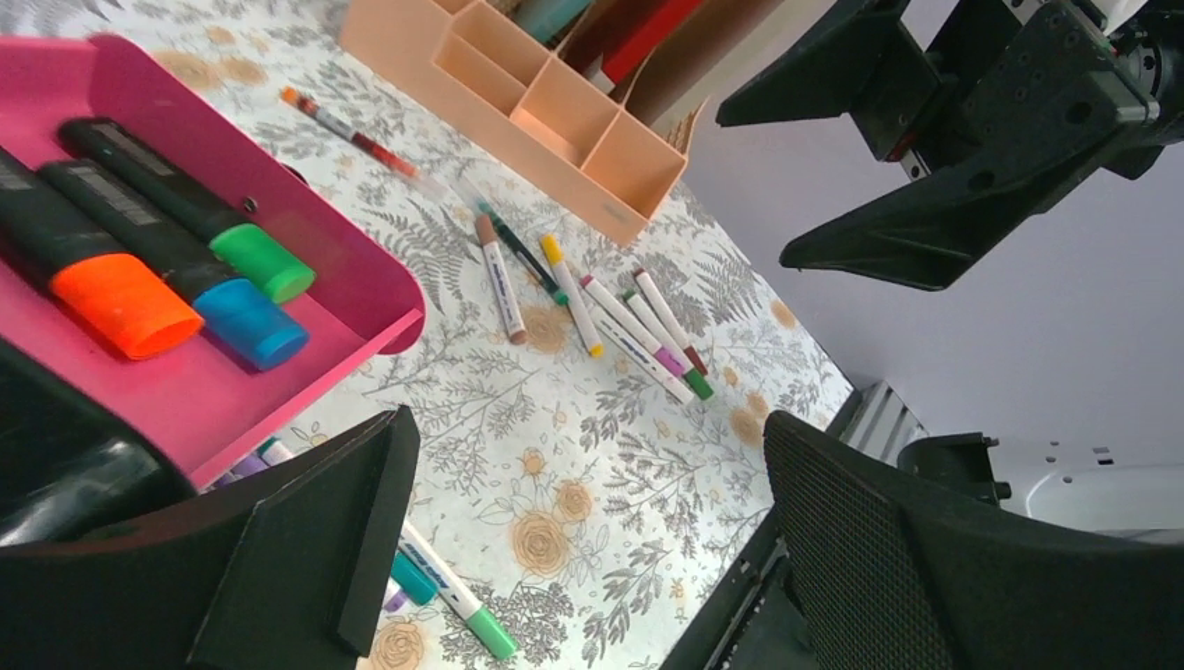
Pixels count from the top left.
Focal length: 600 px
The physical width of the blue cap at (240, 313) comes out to 0.023 m.
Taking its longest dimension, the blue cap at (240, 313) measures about 0.036 m.
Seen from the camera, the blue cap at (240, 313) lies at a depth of 0.217 m.
